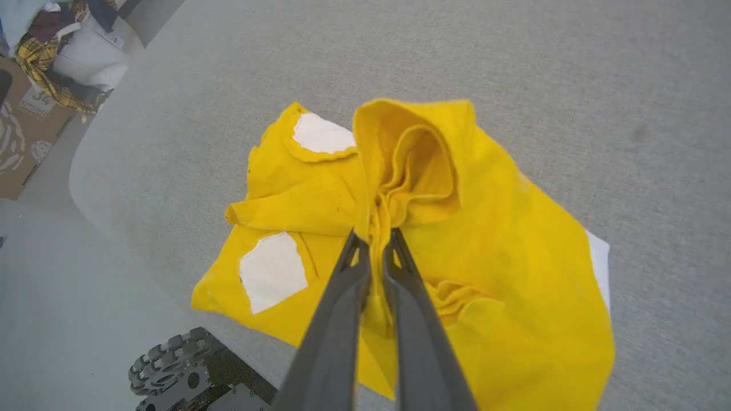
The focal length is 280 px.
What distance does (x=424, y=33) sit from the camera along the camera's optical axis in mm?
267

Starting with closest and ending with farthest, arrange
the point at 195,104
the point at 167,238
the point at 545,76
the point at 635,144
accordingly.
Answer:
1. the point at 635,144
2. the point at 545,76
3. the point at 167,238
4. the point at 195,104

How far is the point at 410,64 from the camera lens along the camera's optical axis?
258mm

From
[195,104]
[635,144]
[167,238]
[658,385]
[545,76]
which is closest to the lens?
[658,385]

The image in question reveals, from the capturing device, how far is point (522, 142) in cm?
20.7

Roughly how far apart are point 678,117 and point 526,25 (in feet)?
0.45

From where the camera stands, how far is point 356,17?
0.988ft

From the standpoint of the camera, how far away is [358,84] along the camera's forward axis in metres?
0.27

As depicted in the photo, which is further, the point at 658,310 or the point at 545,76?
the point at 545,76

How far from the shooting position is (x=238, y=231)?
0.840ft

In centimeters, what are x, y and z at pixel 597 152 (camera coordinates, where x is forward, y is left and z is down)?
(19.0, -15.9, -3.6)

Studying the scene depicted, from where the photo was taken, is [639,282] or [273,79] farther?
[273,79]

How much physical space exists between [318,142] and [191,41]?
0.31 meters

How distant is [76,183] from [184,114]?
211mm

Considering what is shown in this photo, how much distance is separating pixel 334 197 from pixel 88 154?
0.42m

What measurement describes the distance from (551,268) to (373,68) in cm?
22.2

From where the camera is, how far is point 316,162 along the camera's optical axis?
0.24 m

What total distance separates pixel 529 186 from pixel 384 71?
16.7 cm

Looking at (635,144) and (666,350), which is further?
(635,144)

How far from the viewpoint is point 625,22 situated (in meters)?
0.22

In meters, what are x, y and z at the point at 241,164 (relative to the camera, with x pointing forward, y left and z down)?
(0.282, 0.125, -0.042)

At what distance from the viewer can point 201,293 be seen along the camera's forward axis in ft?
0.82

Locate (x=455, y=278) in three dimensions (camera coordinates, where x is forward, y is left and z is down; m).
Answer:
(0.167, -0.053, 0.044)
